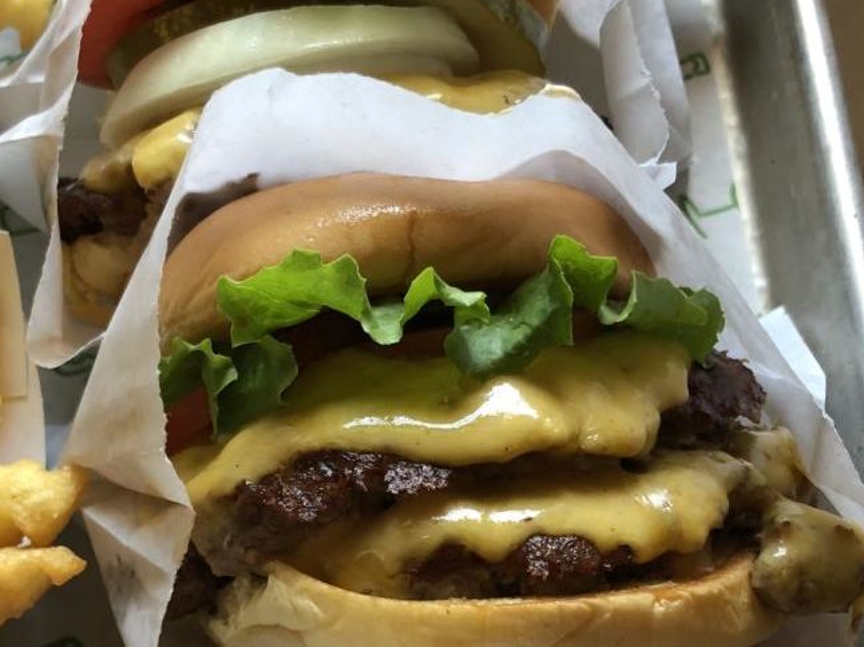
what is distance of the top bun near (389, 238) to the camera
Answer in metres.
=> around 0.342 m
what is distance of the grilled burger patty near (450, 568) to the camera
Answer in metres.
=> around 0.328 m
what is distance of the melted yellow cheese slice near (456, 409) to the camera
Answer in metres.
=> around 0.332 m
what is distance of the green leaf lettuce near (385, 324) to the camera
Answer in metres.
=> around 0.334 m
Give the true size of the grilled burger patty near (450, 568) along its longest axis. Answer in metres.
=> around 0.101 m
